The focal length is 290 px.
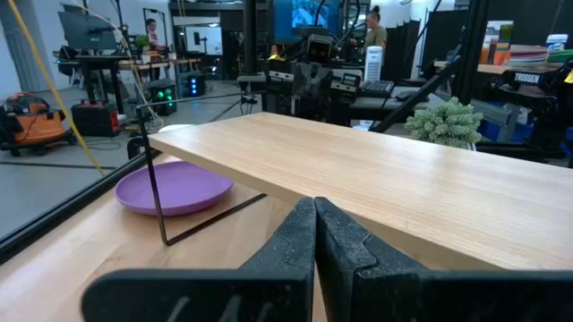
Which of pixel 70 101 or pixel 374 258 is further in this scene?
pixel 70 101

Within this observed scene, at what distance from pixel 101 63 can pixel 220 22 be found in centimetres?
203.4

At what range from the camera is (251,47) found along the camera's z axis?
1179 millimetres

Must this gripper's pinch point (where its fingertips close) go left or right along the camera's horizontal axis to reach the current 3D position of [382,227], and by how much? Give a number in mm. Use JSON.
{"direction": "right", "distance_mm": 45}

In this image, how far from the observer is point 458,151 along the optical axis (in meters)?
0.304

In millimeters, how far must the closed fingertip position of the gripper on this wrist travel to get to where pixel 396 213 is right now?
93

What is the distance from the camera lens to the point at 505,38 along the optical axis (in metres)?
2.403

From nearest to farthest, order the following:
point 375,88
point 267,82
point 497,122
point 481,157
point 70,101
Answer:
point 481,157 < point 267,82 < point 375,88 < point 497,122 < point 70,101

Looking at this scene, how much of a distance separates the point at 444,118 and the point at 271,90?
1.274 ft

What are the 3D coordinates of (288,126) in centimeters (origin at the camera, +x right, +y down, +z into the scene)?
(0.0, -5.0, 39.1)

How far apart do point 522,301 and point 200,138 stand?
0.328 meters

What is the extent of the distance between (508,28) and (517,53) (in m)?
0.351

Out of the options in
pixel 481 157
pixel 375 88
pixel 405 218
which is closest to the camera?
pixel 405 218

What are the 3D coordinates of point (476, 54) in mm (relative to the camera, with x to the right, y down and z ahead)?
(453, -264, 692)

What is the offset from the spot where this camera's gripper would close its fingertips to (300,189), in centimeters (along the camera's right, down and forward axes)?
(-0.2, -0.1, 10.2)

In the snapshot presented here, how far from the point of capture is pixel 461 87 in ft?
2.323

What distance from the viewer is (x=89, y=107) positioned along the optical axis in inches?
144.58

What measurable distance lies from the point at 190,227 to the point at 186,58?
524.3cm

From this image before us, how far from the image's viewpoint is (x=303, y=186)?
0.710ft

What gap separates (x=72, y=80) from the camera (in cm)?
470.3

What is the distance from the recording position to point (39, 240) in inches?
15.15

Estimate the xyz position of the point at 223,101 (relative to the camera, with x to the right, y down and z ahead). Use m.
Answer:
(-1.203, -1.143, 5.327)

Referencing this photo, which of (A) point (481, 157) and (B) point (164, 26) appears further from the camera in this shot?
(B) point (164, 26)

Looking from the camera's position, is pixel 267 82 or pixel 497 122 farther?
pixel 497 122

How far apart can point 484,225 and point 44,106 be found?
443.3 centimetres

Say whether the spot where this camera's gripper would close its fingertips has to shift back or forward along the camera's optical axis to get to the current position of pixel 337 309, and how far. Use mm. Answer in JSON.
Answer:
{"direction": "back", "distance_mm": 37}

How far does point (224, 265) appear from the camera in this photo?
347mm
